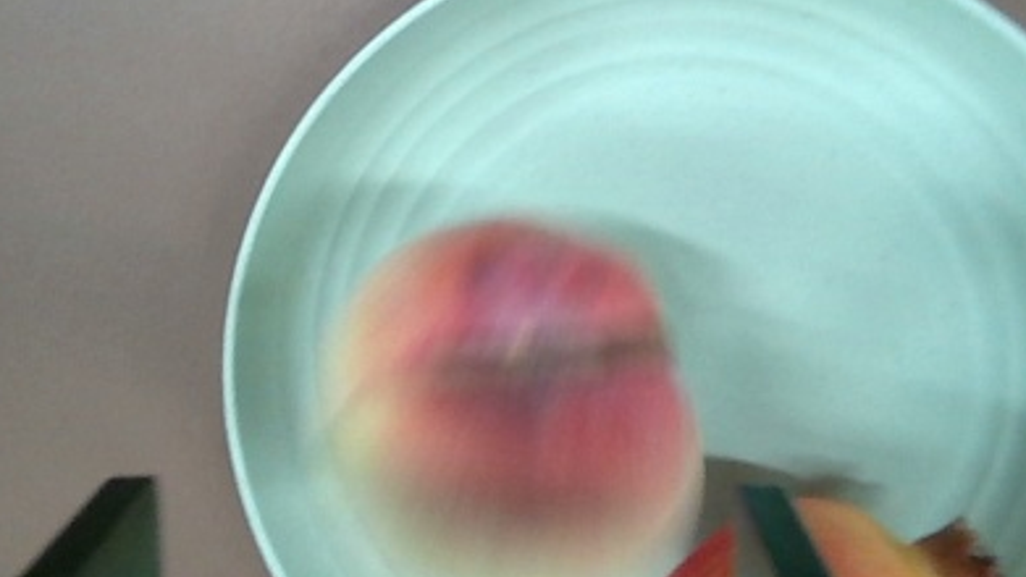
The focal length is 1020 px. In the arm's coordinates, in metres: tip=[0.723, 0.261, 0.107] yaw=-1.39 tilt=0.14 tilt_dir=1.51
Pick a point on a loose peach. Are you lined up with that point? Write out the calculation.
Loose peach: pixel (513, 402)
Spot straight below the gripper: (517, 365)
Gap right in the picture ~ 0.000 m
Gap up in the picture ~ -0.008 m
Picture right, in the arm's axes = (cos(yaw), sin(yaw)) = (cos(-1.39), sin(-1.39)) = (0.180, -0.984)
Picture up, in the arm's axes = (-sin(yaw), cos(yaw)) = (0.984, 0.180)
Move = gap right * picture right + gap up * picture up = 0.000 * (0.180, -0.984) + (-0.008) * (0.984, 0.180) = (-0.008, -0.001) m
Target = tip + move = (0.723, 0.261) + (-0.008, -0.001) = (0.715, 0.260) m
Length of the move = sqrt((-0.008)**2 + (-0.001)**2) = 0.008 m
Lined up (within 0.02 m)? 0.008 < 0.02, so yes
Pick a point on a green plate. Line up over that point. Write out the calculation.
Green plate: pixel (938, 166)
Spot straight below the gripper: (517, 365)
Gap right in the picture ~ 0.102 m
Gap up in the picture ~ 0.044 m
Picture right, in the arm's axes = (cos(yaw), sin(yaw)) = (cos(-1.39), sin(-1.39)) = (0.180, -0.984)
Picture up, in the arm's axes = (-sin(yaw), cos(yaw)) = (0.984, 0.180)
Move = gap right * picture right + gap up * picture up = 0.102 * (0.180, -0.984) + 0.044 * (0.984, 0.180) = (0.062, -0.092) m
Target = tip + move = (0.723, 0.261) + (0.062, -0.092) = (0.785, 0.169) m
Length of the move = sqrt(0.062**2 + (-0.092)**2) = 0.111 m
Already lined up (within 0.02 m)? 0.111 >= 0.02, so no
